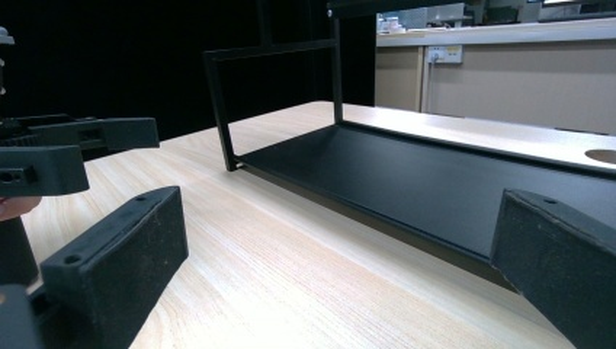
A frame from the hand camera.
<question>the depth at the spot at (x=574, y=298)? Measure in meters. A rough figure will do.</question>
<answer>Approximately 0.07 m</answer>
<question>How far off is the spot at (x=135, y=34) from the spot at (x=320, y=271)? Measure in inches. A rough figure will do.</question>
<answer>Approximately 45 in</answer>
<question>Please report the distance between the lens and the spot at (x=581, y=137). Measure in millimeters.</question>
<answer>Approximately 403 mm</answer>
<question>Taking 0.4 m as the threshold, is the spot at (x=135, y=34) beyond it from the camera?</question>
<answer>Yep</answer>
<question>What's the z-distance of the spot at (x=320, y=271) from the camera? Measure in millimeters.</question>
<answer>Approximately 205 mm</answer>
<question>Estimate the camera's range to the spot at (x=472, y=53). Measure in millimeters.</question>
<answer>Approximately 1398 mm</answer>
